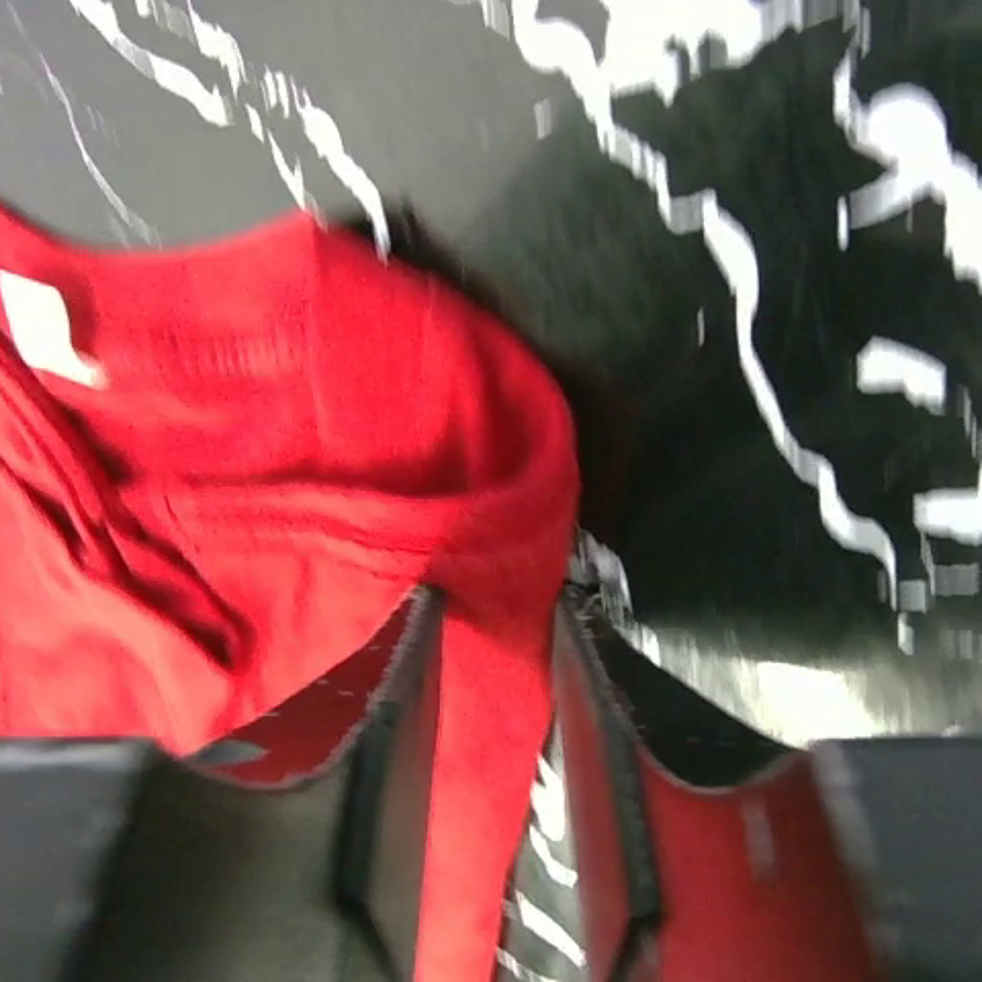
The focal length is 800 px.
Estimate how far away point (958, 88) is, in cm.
9.5
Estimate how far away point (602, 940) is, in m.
0.083
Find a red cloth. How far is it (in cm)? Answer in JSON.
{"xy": [150, 553], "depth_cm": 19.0}
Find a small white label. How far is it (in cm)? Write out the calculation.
Position in the image: (35, 305)
Endpoints: (11, 273), (72, 382)
Apparent span = √((72 - 11)² + (382 - 273)²) = 125 px
True span ≈ 2.8 cm
Distance = focal length · true span / apparent span = 800 · 2.8 / 125 = 17.9 cm
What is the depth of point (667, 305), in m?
0.122
